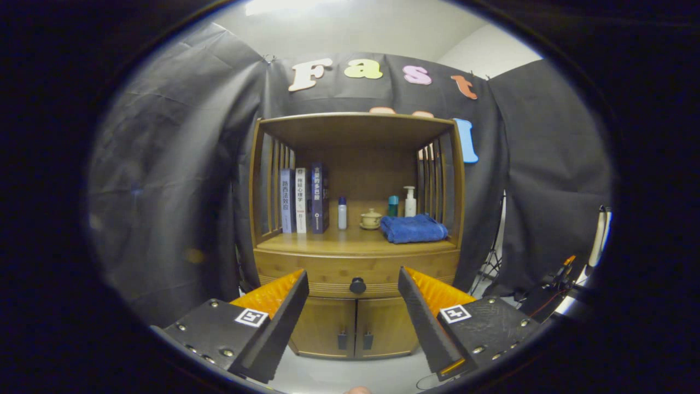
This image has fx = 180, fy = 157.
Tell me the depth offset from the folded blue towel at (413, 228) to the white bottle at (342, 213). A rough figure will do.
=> 20cm
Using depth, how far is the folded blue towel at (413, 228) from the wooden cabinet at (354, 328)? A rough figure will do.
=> 38cm
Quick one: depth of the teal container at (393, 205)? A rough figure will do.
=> 66cm
